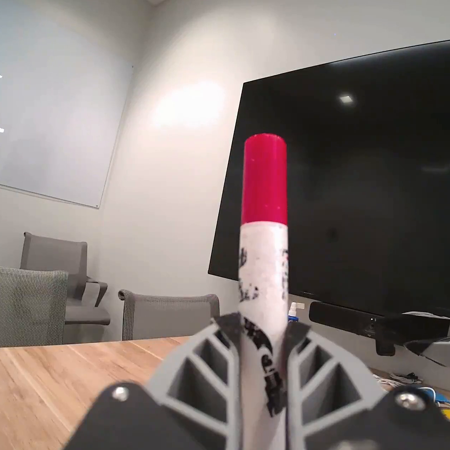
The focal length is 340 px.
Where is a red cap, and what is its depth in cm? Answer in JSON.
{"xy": [263, 150], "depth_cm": 12.2}
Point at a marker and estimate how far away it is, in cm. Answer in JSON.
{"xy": [260, 277], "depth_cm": 11.3}
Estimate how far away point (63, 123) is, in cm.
230.1
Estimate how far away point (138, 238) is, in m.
2.21
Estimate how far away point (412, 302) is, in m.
1.04
